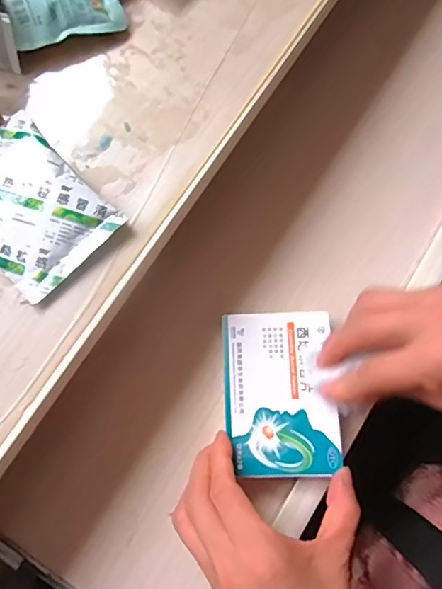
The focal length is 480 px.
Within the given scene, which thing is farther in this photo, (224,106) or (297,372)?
(297,372)

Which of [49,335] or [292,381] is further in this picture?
[292,381]

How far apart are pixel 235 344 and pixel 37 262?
14.0cm

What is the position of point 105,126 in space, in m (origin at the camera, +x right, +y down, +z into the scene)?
(-0.069, -0.101, 0.287)

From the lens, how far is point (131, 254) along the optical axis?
272mm

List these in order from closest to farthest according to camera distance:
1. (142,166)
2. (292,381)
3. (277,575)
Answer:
(277,575), (142,166), (292,381)

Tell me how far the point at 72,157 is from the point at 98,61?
67 mm

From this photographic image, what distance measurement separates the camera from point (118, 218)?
0.266 metres

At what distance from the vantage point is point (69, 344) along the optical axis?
261 mm

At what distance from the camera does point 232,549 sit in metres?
0.263

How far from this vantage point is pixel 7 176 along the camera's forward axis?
0.267m

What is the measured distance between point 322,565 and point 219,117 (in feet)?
0.862

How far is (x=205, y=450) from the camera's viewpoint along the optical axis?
0.311 metres

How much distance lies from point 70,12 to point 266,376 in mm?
257

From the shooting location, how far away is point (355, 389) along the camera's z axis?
0.283 m

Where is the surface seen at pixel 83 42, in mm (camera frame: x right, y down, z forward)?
(-84, -154, 292)

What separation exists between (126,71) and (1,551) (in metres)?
0.316

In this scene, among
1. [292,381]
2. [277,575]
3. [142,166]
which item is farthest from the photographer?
[292,381]

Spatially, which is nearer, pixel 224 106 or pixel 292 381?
pixel 224 106

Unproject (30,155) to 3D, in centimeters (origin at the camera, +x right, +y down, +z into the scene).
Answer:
(-10.7, -7.9, 27.0)

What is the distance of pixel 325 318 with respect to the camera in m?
0.333

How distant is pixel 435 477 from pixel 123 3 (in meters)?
0.410

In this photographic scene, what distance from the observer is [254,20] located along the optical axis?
0.308 metres
